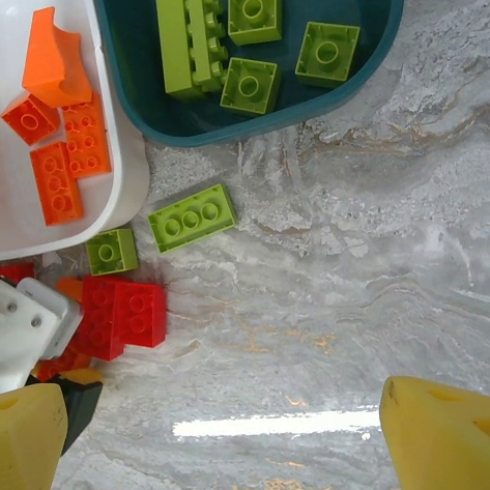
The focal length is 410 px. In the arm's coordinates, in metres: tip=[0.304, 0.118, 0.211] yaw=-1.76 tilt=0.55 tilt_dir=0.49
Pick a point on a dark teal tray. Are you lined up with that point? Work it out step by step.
Dark teal tray: pixel (173, 122)
Going straight down, the gripper lands at: (324, 289)
Gap right in the image ≈ -0.099 m
Gap up in the image ≈ 0.119 m
Image right, in the arm's axes = (cos(yaw), sin(yaw)) = (cos(-1.76), sin(-1.76)) = (-0.188, -0.982)
Image up, in the arm's axes = (-sin(yaw), cos(yaw)) = (0.982, -0.188)
Move = gap right × image right + gap up × image up = -0.099 × (-0.188, -0.982) + 0.119 × (0.982, -0.188) = (0.135, 0.075) m
New position = tip + move = (0.304, 0.118) + (0.135, 0.075) = (0.439, 0.193) m
Length of the move = √(0.135² + 0.075²) = 0.154 m
Lined up (within 0.02 m)? 0.154 ≥ 0.02, so no
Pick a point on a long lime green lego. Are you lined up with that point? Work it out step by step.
Long lime green lego: pixel (203, 214)
Going straight down, the gripper lands at: (324, 289)
Gap right in the image ≈ -0.083 m
Gap up in the image ≈ 0.053 m
Image right, in the arm's axes = (cos(yaw), sin(yaw)) = (cos(-1.76), sin(-1.76)) = (-0.188, -0.982)
Image up, in the arm's axes = (-sin(yaw), cos(yaw)) = (0.982, -0.188)
Move = gap right × image right + gap up × image up = -0.083 × (-0.188, -0.982) + 0.053 × (0.982, -0.188) = (0.068, 0.072) m
New position = tip + move = (0.304, 0.118) + (0.068, 0.072) = (0.372, 0.190) m
Length of the move = √(0.068² + 0.072²) = 0.099 m
Lined up (within 0.02 m)? 0.099 ≥ 0.02, so no
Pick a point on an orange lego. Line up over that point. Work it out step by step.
Orange lego: pixel (54, 75)
Going straight down, the gripper lands at: (324, 289)
Gap right in the image ≈ -0.174 m
Gap up in the image ≈ 0.153 m
Image right, in the arm's axes = (cos(yaw), sin(yaw)) = (cos(-1.76), sin(-1.76)) = (-0.188, -0.982)
Image up, in the arm's axes = (-sin(yaw), cos(yaw)) = (0.982, -0.188)
Move = gap right × image right + gap up × image up = -0.174 × (-0.188, -0.982) + 0.153 × (0.982, -0.188) = (0.183, 0.142) m
New position = tip + move = (0.304, 0.118) + (0.183, 0.142) = (0.487, 0.260) m
Length of the move = √(0.183² + 0.142²) = 0.232 m
Lined up to begin with (within 0.02 m)? 0.232 ≥ 0.02, so no
